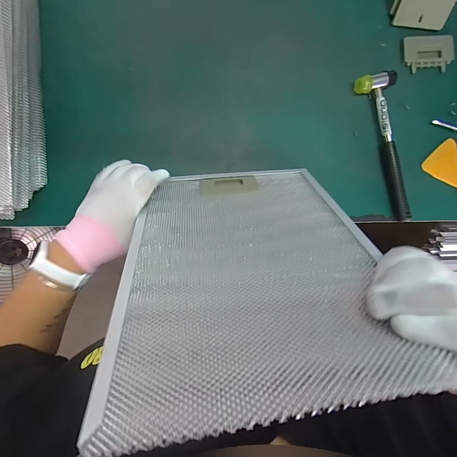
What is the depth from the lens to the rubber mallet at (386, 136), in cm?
43.8
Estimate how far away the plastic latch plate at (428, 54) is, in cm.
44.3
